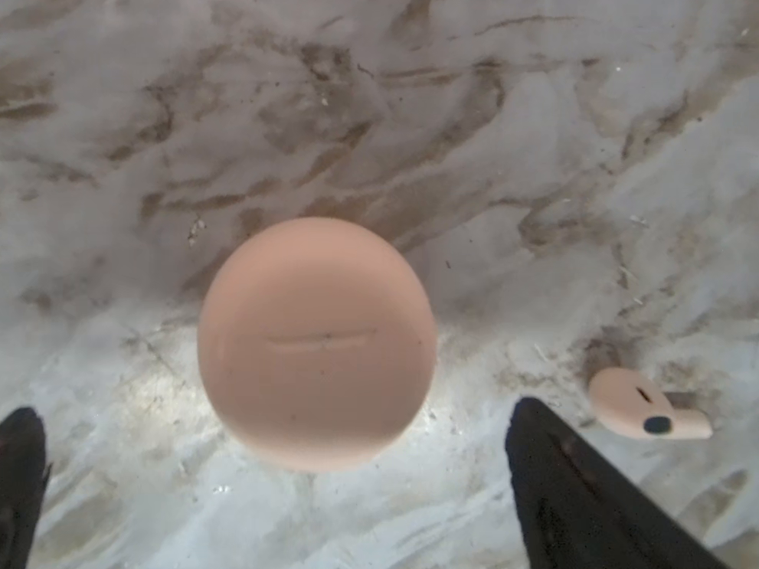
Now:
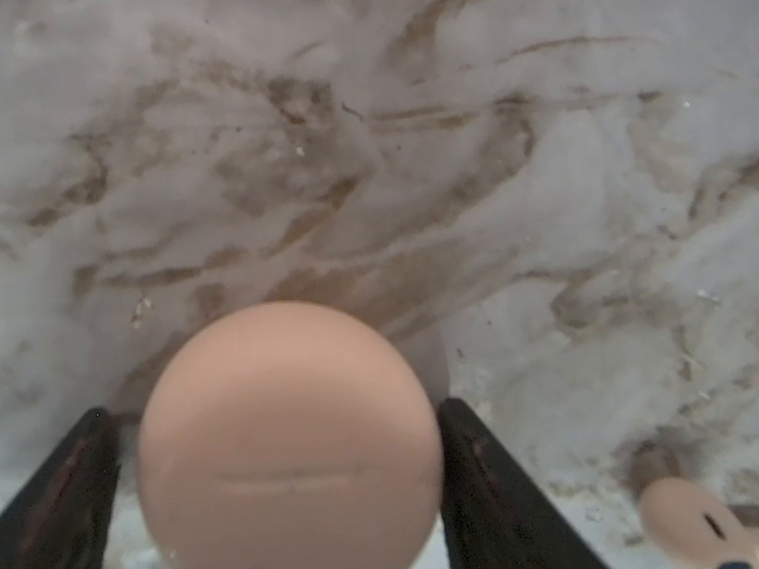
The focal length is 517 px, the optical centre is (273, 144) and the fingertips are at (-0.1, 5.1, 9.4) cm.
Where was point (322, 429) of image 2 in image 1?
[346, 303]
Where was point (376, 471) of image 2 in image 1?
[387, 333]
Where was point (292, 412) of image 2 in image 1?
[324, 290]
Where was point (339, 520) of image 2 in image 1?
[359, 374]
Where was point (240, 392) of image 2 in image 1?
[284, 276]
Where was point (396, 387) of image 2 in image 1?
[402, 276]
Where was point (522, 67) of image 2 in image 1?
[494, 38]
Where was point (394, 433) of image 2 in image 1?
[401, 306]
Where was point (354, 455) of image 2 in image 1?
[371, 321]
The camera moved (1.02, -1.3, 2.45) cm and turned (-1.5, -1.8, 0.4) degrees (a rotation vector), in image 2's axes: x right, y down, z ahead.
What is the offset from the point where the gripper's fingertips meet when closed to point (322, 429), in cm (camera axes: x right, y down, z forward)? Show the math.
In image 1: (346, 303)
Lens distortion: small
Without the rotation = (346, 303) rotated by (1.5, 1.8, -0.4) degrees = (363, 288)
Disparity in y = 288 - 429 = -141 px
Pixels from centre = 288 - 144 = 144 px
Depth = (focal length * move down - pixels from centre * move ahead) / disparity = (517 * (-1.3) - 144 * 2.45) / (-141) = (-672.1 - 352.8) / (-141) = -1024.9 / (-141) = 7.3 cm
Right of the camera ≈ 0.7 cm
Down from the camera ≈ 3.7 cm
From the fingertips = (right, down, depth) - fingertips = (0.7, 3.7, 7.3) - (-0.1, 5.1, 9.4) = (0.8, -1.4, -2.1) cm
Would the fingertips close on that exact spot? no
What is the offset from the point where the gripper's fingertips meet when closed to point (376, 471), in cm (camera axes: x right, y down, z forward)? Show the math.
In image 1: (387, 333)
Lens distortion: small
Without the rotation = (387, 333) rotated by (1.5, 1.8, -0.4) degrees = (404, 318)
Disparity in y = 318 - 471 = -153 px
Pixels from centre = 318 - 144 = 174 px
Depth = (focal length * move down - pixels from centre * move ahead) / disparity = (517 * (-1.3) - 174 * 2.45) / (-153) = (-672.1 - 426.3) / (-153) = -1098.4 / (-153) = 7.2 cm
Right of the camera ≈ 1.4 cm
Down from the camera ≈ 4.2 cm
From the fingertips = (right, down, depth) - fingertips = (1.4, 4.2, 7.2) - (-0.1, 5.1, 9.4) = (1.5, -0.9, -2.2) cm
Would the fingertips close on that exact spot? maybe
